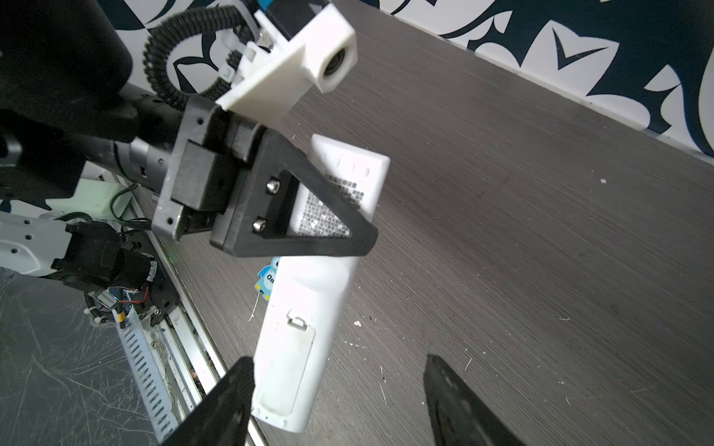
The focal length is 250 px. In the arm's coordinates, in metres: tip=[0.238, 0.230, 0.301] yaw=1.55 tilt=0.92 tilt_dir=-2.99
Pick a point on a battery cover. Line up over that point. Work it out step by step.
Battery cover: pixel (285, 371)
Spot straight below the gripper: (383, 352)
Error right in the image ≈ -0.049 m
Error up in the image ≈ -0.005 m
Image right, in the arm's axes = (cos(yaw), sin(yaw)) = (cos(1.55), sin(1.55)) = (0.021, 1.000)
Image up, in the arm's axes = (-sin(yaw), cos(yaw)) = (-1.000, 0.021)
Move = error right × image right + error up × image up = -0.049 × (0.021, 1.000) + (-0.005) × (-1.000, 0.021) = (0.004, -0.049) m
Target = tip + move = (0.238, 0.230) + (0.004, -0.049) = (0.242, 0.181) m
Length of the move = √(0.004² + (-0.049)²) = 0.049 m
Already lined up (within 0.02 m)? 0.049 ≥ 0.02, so no
